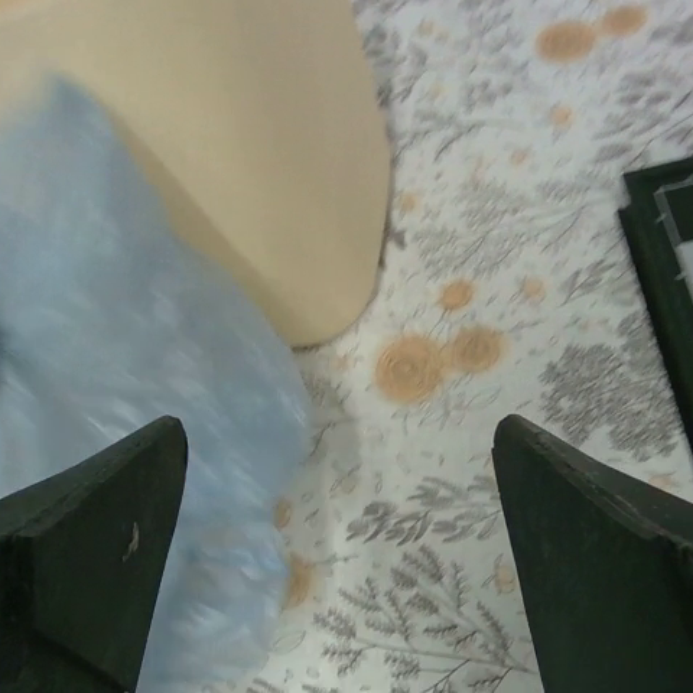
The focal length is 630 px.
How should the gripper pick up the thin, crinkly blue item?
Pinch a loose fold gently.

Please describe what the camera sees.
Two dark gripper fingers reach in from the bottom corners over a white surface printed with grey plants and orange circles. A blurry, pale blue plastic bag or sheet lies on the left, partly in front of a smooth beige object with a rounded corner. Part of a dark-edged object shows at the right edge.

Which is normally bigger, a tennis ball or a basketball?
A basketball.

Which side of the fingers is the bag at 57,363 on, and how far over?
10.0 centimetres left

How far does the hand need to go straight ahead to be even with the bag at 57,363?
5.7 centimetres

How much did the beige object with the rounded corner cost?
The photo can't tell us that.

